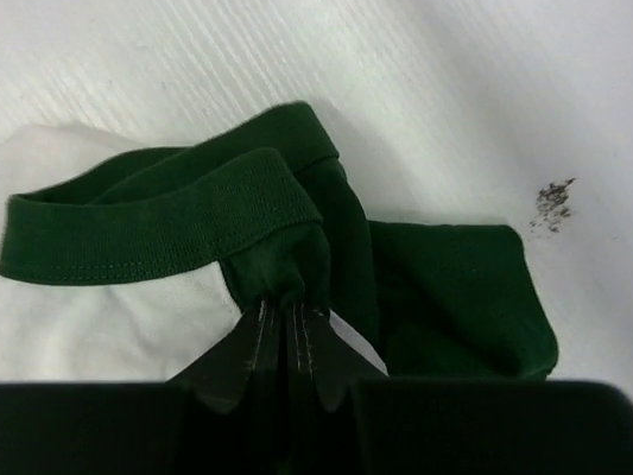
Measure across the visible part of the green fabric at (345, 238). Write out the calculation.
Real size ≈ 17.3 cm
Endpoints: (87, 173), (532, 285)
Apparent size = sqrt((532 - 87)^2 + (285 - 173)^2) = 459 px
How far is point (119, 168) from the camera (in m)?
0.18
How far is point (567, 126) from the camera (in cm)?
16.9
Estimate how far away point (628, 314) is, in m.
0.18
